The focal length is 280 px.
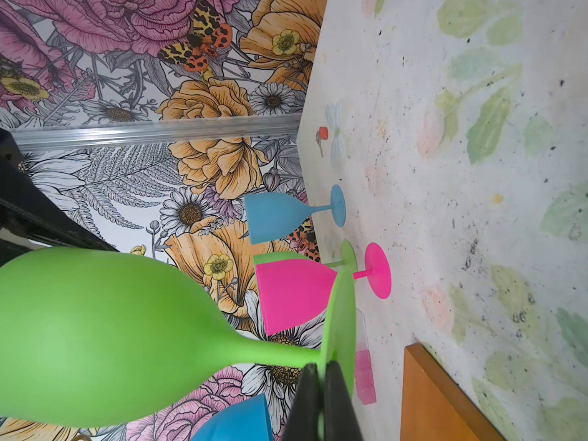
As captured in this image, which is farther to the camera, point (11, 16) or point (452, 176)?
point (11, 16)

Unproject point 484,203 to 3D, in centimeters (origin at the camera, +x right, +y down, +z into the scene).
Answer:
(14.5, -1.2, 19.8)

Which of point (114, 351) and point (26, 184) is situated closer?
point (114, 351)

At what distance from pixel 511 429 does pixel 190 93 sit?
0.774 metres

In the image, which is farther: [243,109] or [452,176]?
[243,109]

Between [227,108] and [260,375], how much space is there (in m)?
0.619

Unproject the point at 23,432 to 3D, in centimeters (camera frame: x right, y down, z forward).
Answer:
(-49.9, 37.2, 58.2)

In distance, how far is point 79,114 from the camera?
700mm

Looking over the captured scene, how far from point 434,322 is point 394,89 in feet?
0.774

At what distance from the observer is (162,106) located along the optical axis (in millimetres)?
717

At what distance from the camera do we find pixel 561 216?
14.7 cm

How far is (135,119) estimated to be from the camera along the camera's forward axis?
742 millimetres

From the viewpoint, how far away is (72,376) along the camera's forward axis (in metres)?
0.098

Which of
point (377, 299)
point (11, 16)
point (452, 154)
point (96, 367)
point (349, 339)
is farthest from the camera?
point (11, 16)

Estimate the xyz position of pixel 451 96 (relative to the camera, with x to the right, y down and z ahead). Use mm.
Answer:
(130, -95, 218)

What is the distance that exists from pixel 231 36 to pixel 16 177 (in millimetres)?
518

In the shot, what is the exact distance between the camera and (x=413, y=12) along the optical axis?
9.84 inches

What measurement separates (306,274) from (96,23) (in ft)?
1.786

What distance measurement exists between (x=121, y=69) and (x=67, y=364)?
0.669 meters

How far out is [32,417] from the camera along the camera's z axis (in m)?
0.108

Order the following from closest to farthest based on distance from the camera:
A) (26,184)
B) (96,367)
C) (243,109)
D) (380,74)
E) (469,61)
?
(96,367)
(26,184)
(469,61)
(380,74)
(243,109)

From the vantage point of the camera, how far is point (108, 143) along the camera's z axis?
2.509 ft

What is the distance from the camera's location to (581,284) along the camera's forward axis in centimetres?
14.1
